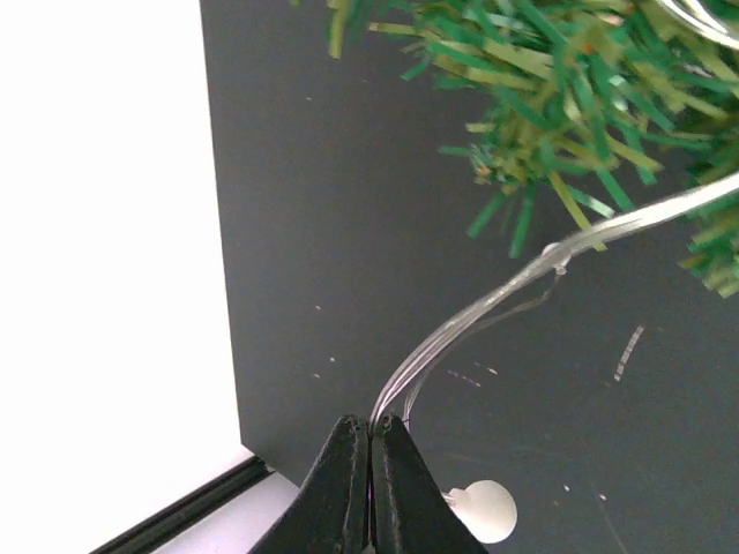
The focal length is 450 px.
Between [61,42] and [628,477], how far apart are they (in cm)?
60.2

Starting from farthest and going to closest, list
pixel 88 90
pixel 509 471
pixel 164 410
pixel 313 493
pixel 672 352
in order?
pixel 164 410 > pixel 88 90 > pixel 509 471 > pixel 672 352 > pixel 313 493

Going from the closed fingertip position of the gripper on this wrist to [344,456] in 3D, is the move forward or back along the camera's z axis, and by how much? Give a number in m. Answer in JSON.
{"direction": "back", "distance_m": 0.021}

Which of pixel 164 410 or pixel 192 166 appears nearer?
pixel 192 166

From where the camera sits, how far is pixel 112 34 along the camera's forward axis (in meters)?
0.45

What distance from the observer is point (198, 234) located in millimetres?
569

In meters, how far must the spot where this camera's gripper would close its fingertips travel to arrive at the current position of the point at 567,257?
0.24

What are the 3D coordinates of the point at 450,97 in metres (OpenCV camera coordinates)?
(0.058, -0.134, 0.331)

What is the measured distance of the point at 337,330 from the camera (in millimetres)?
476

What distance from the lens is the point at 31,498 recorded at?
0.49 metres

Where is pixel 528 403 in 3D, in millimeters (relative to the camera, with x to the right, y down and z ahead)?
(121, 94, 348)

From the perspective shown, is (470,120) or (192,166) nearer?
(470,120)

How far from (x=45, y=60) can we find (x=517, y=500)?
1.892 feet

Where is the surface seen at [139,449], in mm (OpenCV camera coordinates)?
(-295, 215, 572)

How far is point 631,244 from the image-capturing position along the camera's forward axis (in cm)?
27.5

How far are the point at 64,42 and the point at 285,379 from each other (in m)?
0.42

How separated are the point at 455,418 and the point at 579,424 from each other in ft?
0.35

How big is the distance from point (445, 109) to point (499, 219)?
0.09 m

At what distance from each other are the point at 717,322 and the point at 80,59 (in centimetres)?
56.7

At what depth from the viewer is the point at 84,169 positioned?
1.510 feet

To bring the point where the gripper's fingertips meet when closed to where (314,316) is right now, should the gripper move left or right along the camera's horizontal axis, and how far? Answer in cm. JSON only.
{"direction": "left", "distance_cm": 6.2}

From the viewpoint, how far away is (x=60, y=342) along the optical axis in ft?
1.57

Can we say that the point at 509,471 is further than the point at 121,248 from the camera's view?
No

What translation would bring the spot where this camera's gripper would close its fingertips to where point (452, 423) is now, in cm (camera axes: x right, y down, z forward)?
(7.1, 9.3, 30.7)

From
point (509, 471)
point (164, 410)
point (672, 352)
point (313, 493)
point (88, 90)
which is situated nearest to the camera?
point (313, 493)

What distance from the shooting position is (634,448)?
0.991ft

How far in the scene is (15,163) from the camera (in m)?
0.42
